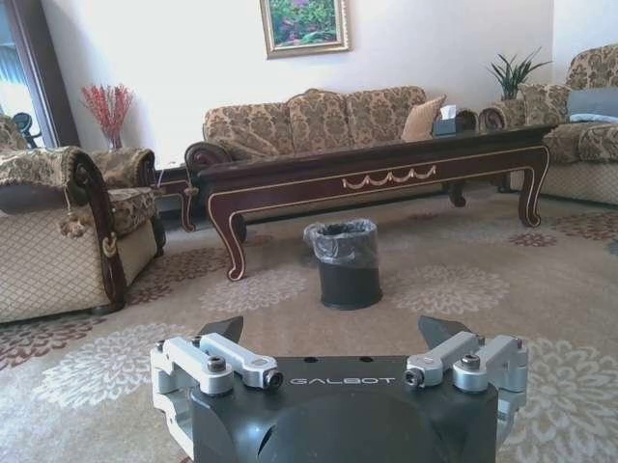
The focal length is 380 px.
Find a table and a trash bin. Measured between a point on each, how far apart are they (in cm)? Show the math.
Table: pixel (386, 174), depth ≈ 175.9 cm
Trash bin: pixel (350, 263), depth ≈ 126.2 cm
Difference across the image ≈ 43.9 cm
Depth difference = 175.9 - 126.2 = 49.7 cm
Distance = √(difference across the image² + depth difference²) = √(43.9² + 49.7²) = 66.3 cm
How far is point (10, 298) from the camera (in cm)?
143.8
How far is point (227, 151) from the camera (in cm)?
287.4
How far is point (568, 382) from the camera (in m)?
0.827
